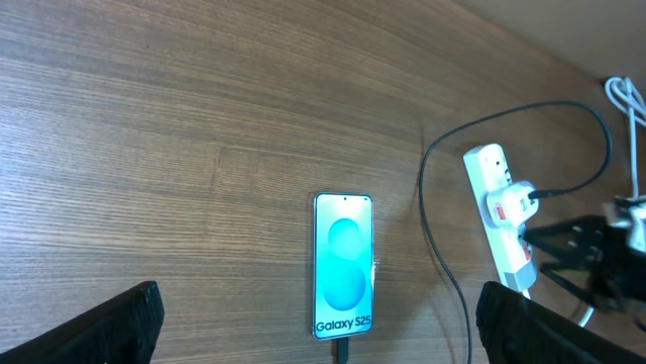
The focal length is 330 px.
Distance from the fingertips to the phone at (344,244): 25.4 cm.
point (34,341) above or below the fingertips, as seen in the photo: Below.
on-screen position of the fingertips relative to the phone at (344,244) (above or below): Below.
